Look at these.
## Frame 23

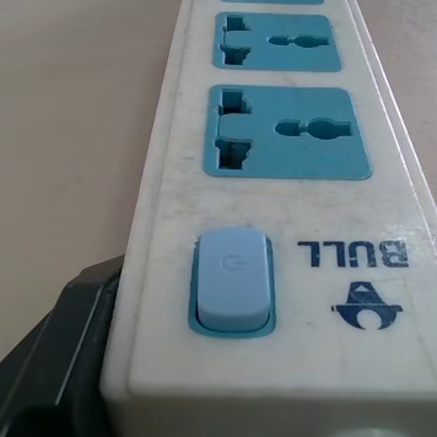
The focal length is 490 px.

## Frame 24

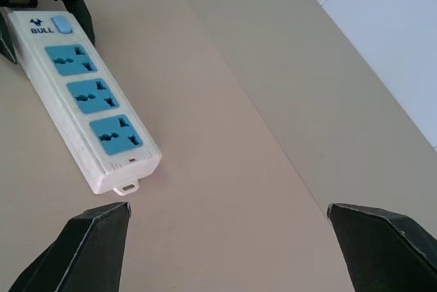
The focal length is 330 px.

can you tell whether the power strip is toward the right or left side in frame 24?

left

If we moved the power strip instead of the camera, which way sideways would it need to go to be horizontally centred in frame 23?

left

